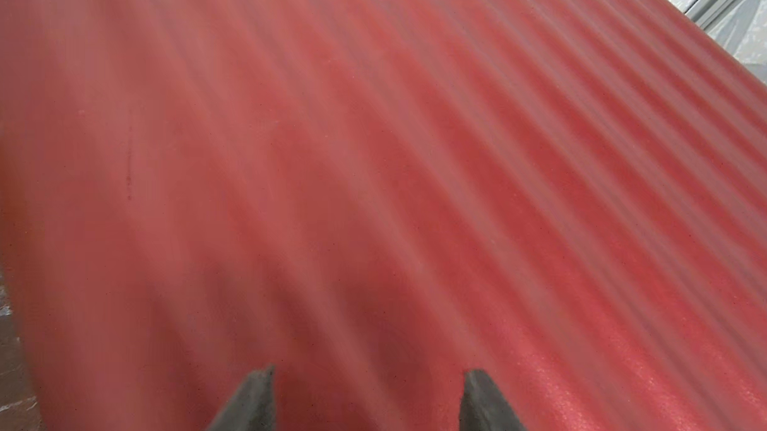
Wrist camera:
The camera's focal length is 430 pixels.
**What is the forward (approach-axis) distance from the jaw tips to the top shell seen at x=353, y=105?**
~0.076 m

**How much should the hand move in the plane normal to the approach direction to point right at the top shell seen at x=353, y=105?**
left 0.004 m; up 0.036 m

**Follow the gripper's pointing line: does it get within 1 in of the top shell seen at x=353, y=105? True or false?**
false

